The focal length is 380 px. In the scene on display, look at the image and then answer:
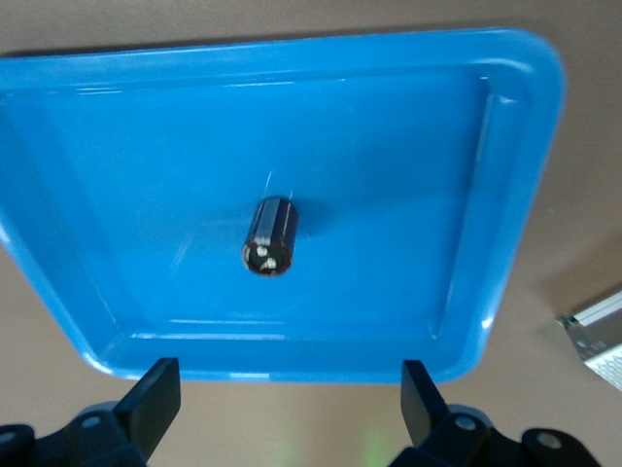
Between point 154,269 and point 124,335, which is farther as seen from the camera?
point 124,335

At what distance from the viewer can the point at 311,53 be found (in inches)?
6.72

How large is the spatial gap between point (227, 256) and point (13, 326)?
23.3 centimetres

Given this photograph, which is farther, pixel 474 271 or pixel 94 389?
pixel 94 389

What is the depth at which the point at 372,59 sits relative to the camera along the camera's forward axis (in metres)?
0.17

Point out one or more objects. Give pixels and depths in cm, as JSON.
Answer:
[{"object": "blue tray", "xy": [505, 195], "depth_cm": 21.4}, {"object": "capacitor", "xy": [270, 236], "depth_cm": 21.2}]

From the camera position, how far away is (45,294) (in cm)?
27.5

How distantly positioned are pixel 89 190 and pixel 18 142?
0.154ft

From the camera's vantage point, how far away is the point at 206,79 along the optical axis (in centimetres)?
20.0

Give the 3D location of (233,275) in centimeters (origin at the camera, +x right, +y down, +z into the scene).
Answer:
(-6.2, 3.0, 29.2)

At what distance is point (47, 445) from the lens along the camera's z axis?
102 mm

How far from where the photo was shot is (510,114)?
19.7 cm

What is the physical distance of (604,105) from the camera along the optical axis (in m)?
0.21

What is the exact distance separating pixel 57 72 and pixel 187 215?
0.358 feet

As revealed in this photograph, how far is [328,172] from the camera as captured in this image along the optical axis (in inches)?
9.33

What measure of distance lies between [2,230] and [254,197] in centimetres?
16.4

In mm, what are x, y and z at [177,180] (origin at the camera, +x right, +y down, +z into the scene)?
(-89, -37, 245)
